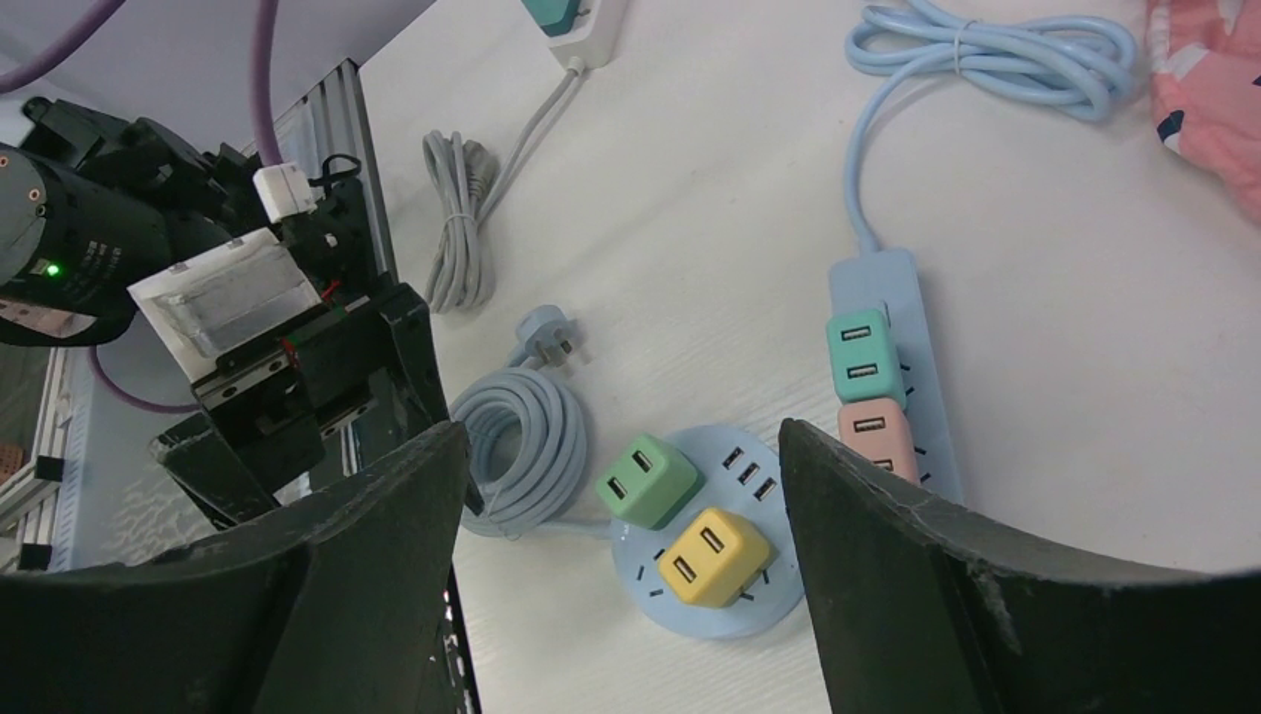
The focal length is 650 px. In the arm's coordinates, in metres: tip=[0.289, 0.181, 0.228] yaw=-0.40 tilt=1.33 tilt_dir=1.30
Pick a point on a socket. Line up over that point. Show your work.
Socket: at (751, 595)
Where the gripper would land: (814, 546)
Offset right in the image ≈ -0.027 m
Offset up in the image ≈ -0.026 m
Image right, in the arm's axes = (cos(yaw), sin(yaw)) = (cos(-0.40), sin(-0.40)) = (0.921, -0.389)
Image up, in the arm's axes = (-sin(yaw), cos(yaw)) = (0.389, 0.921)
Move = offset right * image right + offset up * image up = -0.027 * (0.921, -0.389) + (-0.026) * (0.389, 0.921) = (-0.035, -0.013) m
New position = tip + move = (0.289, 0.181) + (-0.035, -0.013) = (0.254, 0.168) m
Length of the move = sqrt((-0.035)^2 + (-0.013)^2) = 0.037 m
Already lined up (within 0.02 m)? 0.037 >= 0.02, so no
